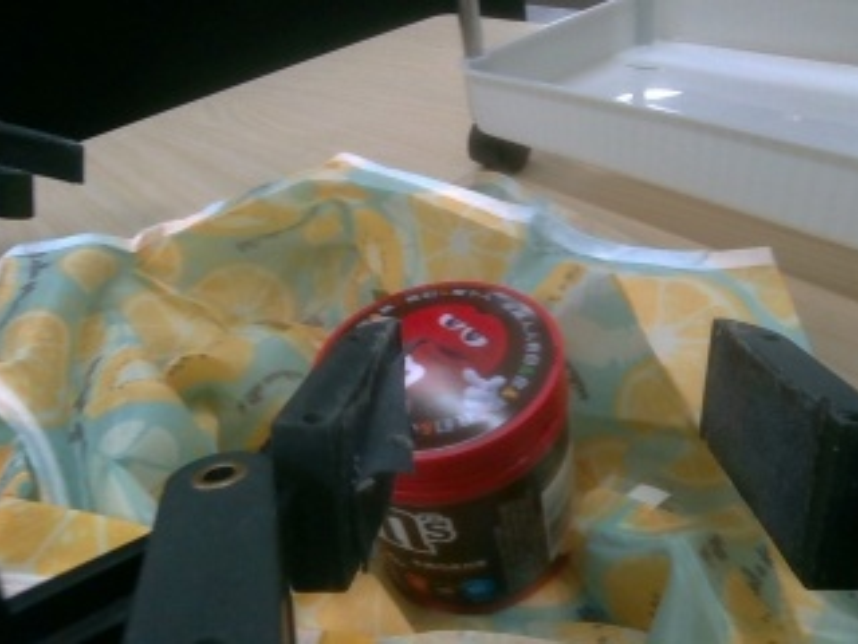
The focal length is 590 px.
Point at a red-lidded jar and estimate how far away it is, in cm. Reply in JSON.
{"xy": [473, 529], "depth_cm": 14.1}
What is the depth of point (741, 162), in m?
0.231
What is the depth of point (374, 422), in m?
0.083
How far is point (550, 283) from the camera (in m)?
0.185
